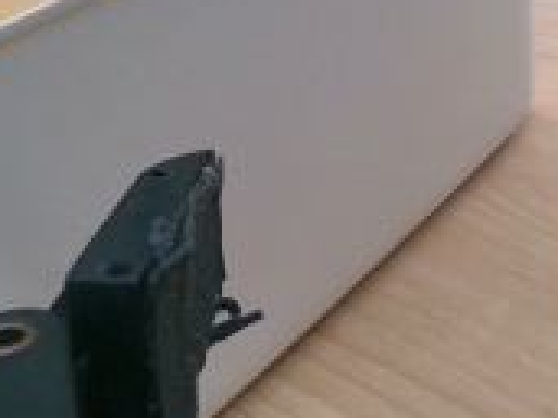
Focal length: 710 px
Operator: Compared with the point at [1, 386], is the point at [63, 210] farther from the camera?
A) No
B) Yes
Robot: B
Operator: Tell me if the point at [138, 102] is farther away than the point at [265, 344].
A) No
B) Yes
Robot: A
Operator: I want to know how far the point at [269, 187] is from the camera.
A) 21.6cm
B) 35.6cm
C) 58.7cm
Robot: A
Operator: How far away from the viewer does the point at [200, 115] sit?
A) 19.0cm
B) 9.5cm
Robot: A
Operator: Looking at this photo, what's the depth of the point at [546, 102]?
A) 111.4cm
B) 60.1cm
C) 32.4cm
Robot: C
